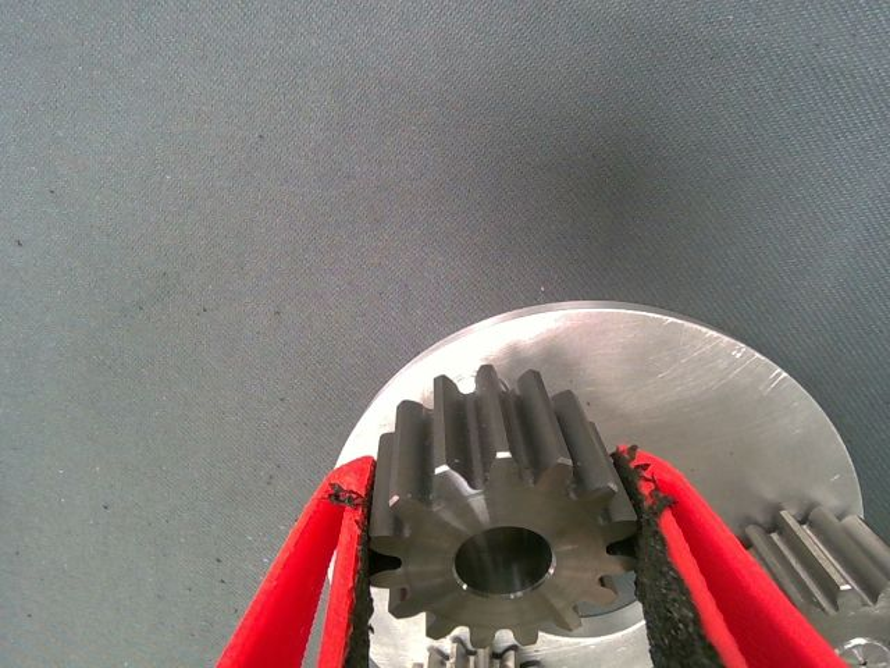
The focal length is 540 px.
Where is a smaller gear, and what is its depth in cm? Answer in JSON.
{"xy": [494, 522], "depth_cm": 7.9}
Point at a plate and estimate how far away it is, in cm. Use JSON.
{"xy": [694, 376], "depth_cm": 12.5}
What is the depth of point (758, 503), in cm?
13.3
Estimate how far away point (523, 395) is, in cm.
9.3
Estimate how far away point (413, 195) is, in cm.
12.9
